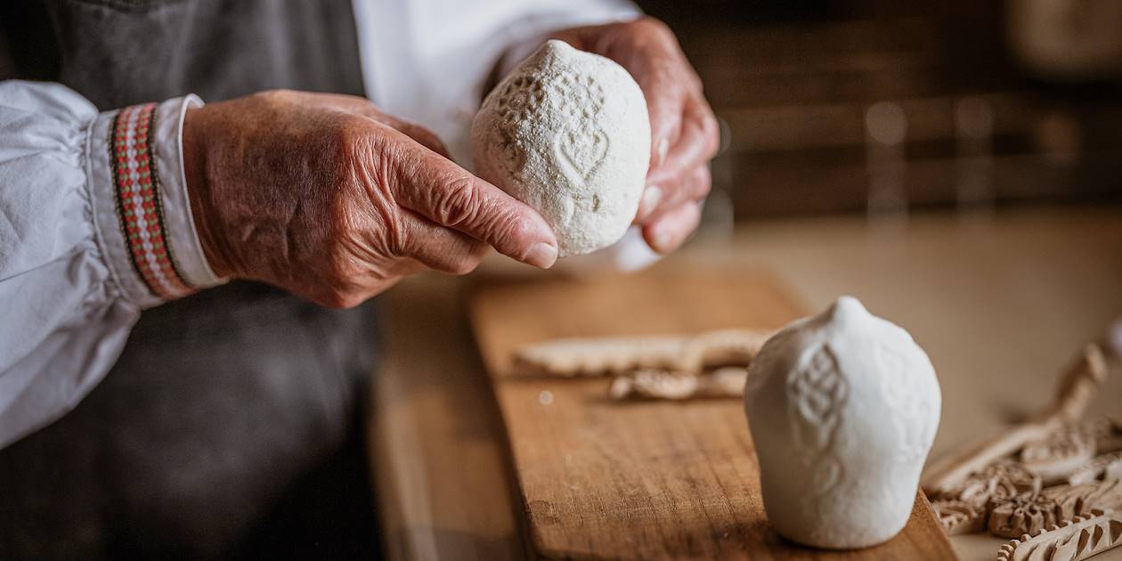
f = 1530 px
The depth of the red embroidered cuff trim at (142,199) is 59.7 cm.
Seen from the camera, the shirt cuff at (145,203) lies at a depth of 59.7 cm.
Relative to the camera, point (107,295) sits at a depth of 62.3 cm.
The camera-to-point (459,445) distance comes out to 81.5 cm.
